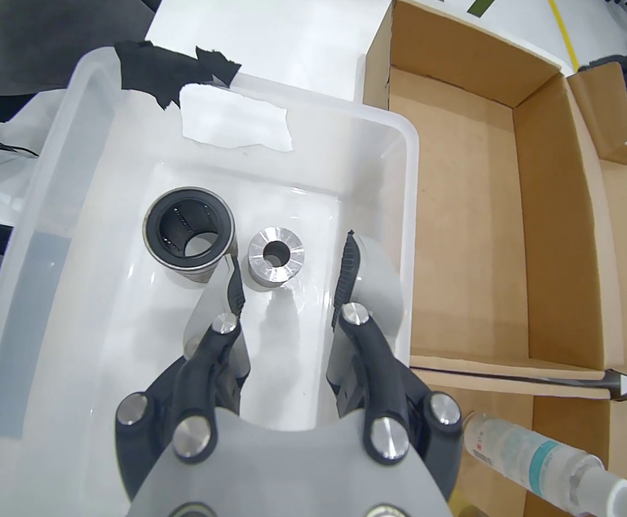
What's the depth of the point at x=555, y=162 in this frame?
(A) 41.6 cm
(B) 27.3 cm
(C) 17.9 cm
B
Work out how far the point at x=329, y=118 is from the camera's viewpoint.
(A) 27.6 cm
(B) 16.3 cm
B
From where this photo was taken, how far away is the point at x=489, y=247?
(A) 28.1 cm
(B) 60.5 cm
(C) 130.3 cm
(D) 280.3 cm
A
What's the camera's distance to the point at x=26, y=65?
(A) 52.4 cm
(B) 191.0 cm
(C) 100.0 cm
(D) 27.4 cm
D
Estimate depth: the point at x=513, y=510.
(A) 51.3 cm
(B) 23.5 cm
B
Work out how far the point at x=219, y=158 is from the camera's viewpoint.
(A) 21.4 cm
(B) 38.2 cm
A
